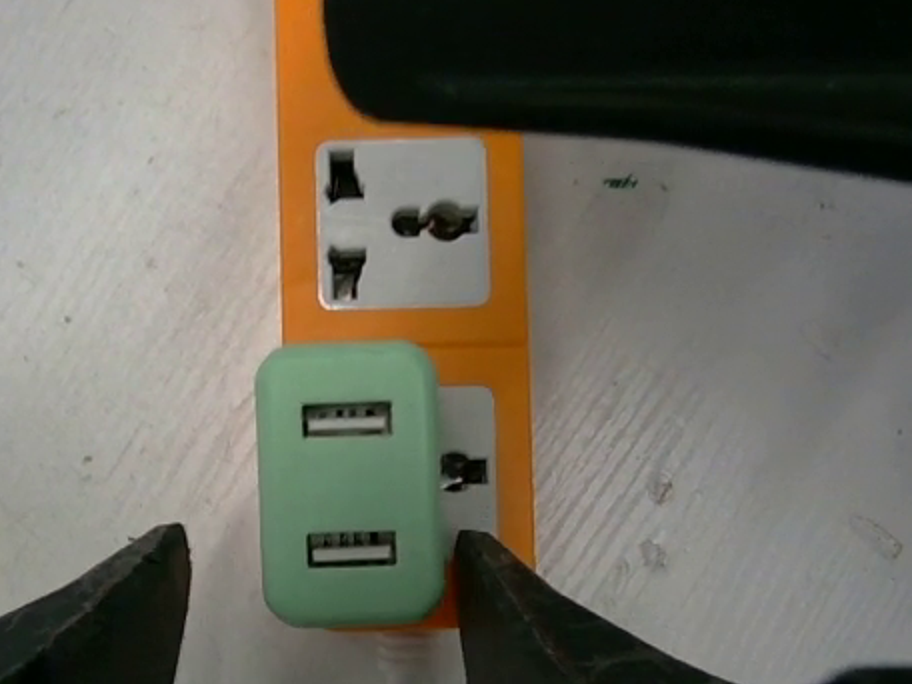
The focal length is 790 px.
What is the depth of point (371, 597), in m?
0.109
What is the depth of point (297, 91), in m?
0.156
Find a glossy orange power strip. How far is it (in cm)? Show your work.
Pixel: (477, 343)
Endpoints: (283, 271), (525, 264)
Apparent size = sqrt((525 - 283)^2 + (271 - 264)^2) = 242 px
True size: about 4.8 cm
Distance from the camera = focal length * true size / apparent size = 790 * 4.8 / 242 = 15.7 cm
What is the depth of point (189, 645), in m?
0.185
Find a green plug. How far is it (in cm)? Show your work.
Pixel: (349, 421)
Endpoints: (344, 345), (355, 625)
Apparent size = sqrt((355 - 344)^2 + (625 - 345)^2) = 280 px
True size: about 3.9 cm
Distance from the camera = focal length * true size / apparent size = 790 * 3.9 / 280 = 11.0 cm
